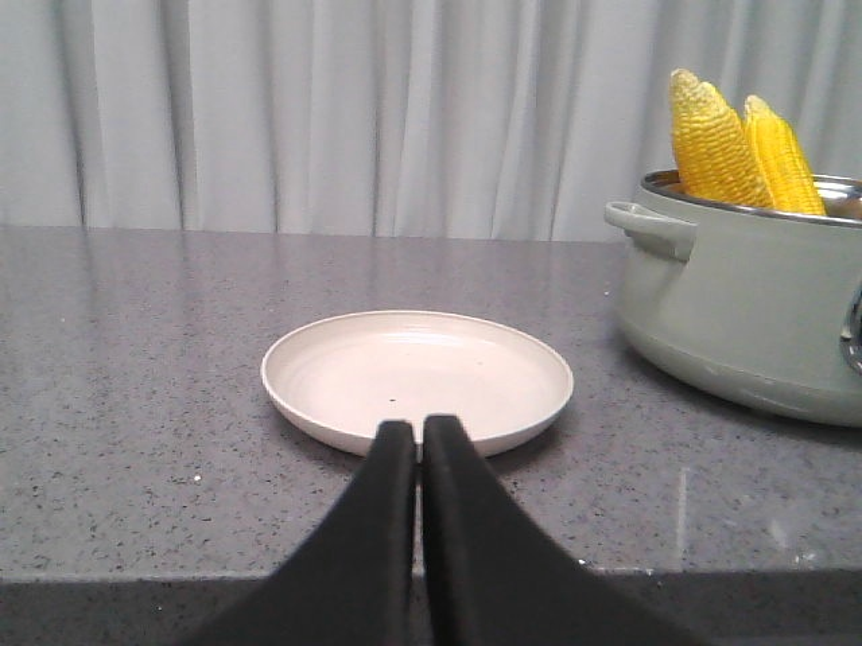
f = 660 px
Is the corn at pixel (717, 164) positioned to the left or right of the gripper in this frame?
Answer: Right
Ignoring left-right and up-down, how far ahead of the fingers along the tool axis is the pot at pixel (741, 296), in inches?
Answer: 10.5 inches
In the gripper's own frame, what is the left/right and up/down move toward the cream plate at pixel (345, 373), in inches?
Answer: 1.7 inches to the left and 5.6 inches down
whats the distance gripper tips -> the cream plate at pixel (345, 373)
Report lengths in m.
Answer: 0.326 metres
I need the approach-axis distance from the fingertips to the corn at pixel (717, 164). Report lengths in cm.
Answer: 31.5 centimetres
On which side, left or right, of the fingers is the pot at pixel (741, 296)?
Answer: Right
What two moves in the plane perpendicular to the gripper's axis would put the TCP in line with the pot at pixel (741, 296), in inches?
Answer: 7.8 inches to the right and 3.1 inches down
